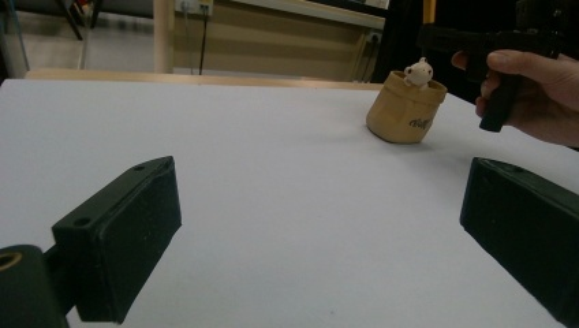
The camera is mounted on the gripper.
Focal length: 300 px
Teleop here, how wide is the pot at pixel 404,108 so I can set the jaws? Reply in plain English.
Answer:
Close to 3.0 in.
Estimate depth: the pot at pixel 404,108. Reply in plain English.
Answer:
14.2 in, roughly.
